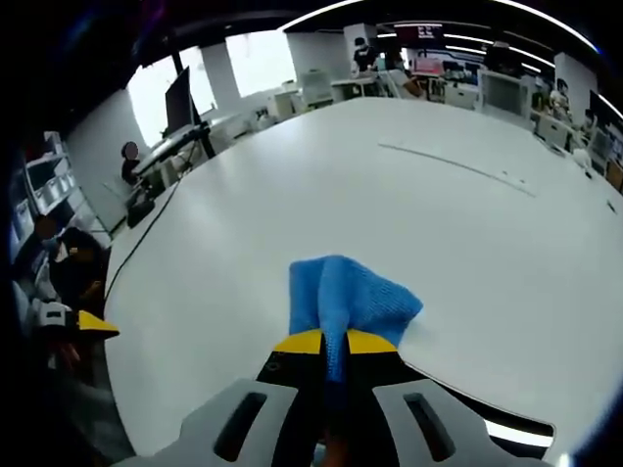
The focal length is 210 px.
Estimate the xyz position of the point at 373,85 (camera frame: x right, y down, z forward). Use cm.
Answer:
(113.8, -287.9, 312.2)

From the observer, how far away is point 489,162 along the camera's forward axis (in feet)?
0.806

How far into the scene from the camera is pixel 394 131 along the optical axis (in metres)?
0.394

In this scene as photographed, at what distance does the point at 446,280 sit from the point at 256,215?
226 mm

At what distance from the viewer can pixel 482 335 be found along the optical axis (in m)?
0.095

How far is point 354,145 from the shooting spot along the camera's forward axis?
0.367m

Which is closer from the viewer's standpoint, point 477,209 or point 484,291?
point 484,291

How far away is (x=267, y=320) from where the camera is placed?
0.497 feet

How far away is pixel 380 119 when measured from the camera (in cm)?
48.1

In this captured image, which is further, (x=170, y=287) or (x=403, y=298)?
(x=170, y=287)

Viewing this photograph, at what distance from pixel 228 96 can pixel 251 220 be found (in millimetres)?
4936

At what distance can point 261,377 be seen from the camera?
0.063 metres

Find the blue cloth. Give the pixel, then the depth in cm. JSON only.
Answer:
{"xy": [347, 299], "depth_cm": 11.5}

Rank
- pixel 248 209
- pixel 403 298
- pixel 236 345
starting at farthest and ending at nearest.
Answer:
1. pixel 248 209
2. pixel 236 345
3. pixel 403 298

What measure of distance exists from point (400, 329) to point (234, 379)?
124 mm

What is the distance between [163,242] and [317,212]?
267 mm

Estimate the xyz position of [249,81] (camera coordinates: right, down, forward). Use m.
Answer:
(-1.517, -3.538, 3.721)

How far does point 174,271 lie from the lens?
0.223 metres
